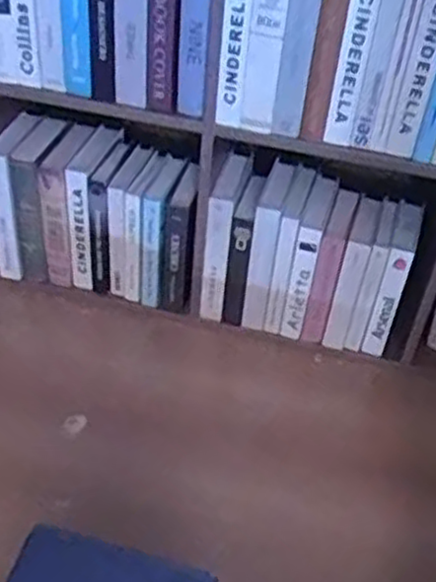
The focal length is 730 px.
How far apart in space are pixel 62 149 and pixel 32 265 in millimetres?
240

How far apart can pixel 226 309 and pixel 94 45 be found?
1.666 feet

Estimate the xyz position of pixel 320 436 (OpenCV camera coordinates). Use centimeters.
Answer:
(18.4, 26.3, 131.1)

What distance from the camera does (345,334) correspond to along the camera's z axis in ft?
4.338

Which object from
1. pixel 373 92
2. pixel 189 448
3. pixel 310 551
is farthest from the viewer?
pixel 189 448

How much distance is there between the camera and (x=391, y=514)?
1202mm

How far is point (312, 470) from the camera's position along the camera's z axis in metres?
1.270

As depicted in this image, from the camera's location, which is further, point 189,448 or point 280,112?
point 189,448

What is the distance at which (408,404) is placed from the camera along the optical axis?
1.339 meters

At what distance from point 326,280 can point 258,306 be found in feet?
0.454

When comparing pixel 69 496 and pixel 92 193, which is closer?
pixel 69 496

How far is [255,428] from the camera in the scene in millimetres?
1317

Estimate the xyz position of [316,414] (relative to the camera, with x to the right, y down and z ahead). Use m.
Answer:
(0.181, 0.229, 1.341)

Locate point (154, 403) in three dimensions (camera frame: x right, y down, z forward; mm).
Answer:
(-115, 204, 1318)

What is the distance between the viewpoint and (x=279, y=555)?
3.740 ft

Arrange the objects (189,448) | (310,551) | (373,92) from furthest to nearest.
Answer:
1. (189,448)
2. (310,551)
3. (373,92)

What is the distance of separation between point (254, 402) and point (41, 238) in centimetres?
50.6

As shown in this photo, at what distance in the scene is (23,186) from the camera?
1330 millimetres

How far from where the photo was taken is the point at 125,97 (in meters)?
1.129

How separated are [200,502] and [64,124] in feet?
2.342

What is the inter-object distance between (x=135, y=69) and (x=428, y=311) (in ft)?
2.075

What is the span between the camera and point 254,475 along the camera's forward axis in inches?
49.27

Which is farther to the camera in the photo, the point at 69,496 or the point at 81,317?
the point at 81,317
